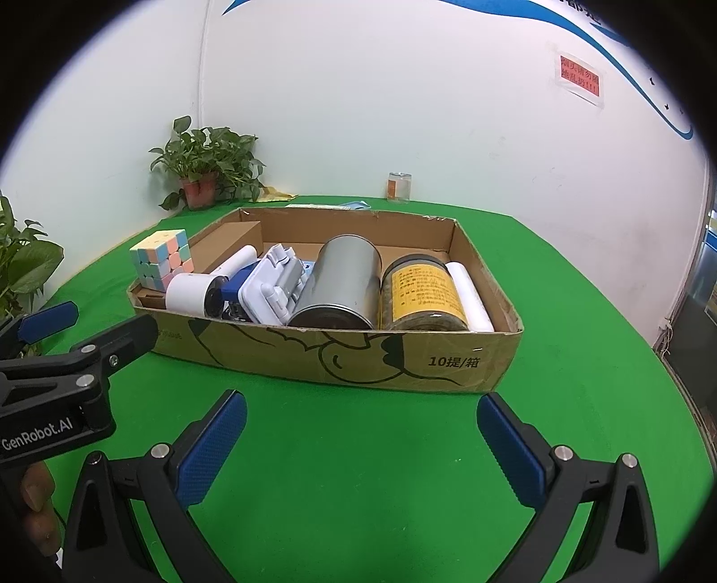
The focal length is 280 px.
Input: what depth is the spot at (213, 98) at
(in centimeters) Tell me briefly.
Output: Relative to the camera, the spot at (213, 98) sits at a depth of 80.5 centimeters.
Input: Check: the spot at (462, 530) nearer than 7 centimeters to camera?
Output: nope
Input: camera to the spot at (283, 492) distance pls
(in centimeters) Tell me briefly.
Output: From the lens, the spot at (283, 492) is about 17.0 centimeters away.
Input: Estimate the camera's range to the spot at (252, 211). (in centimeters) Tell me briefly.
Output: From the viewpoint of this photo, the spot at (252, 211) is 53.2 centimeters away.
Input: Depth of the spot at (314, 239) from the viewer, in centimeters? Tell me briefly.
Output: Measured from the camera, the spot at (314, 239) is 55.6 centimeters away.
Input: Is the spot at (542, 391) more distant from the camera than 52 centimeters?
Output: nope
